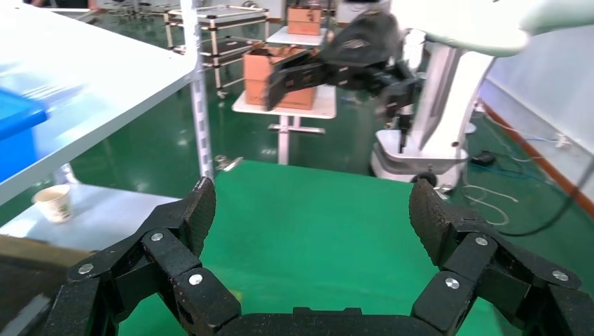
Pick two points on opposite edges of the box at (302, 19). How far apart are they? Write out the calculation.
Physical size ≈ 28.2 cm
Opposite edges: (287, 19), (320, 21)
Size in pixels = √((320 - 287)² + (21 - 19)²) = 33 px
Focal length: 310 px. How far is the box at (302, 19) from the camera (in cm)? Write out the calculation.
Depth = focal length × physical size / size in pixels = 310 × 28.2 / 33 = 264.9 cm
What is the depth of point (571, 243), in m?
1.79
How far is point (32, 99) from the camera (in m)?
0.30
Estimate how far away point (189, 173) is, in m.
2.12
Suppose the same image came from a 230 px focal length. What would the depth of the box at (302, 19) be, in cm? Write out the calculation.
Depth = focal length × physical size / size in pixels = 230 × 28.2 / 33 = 196.5 cm
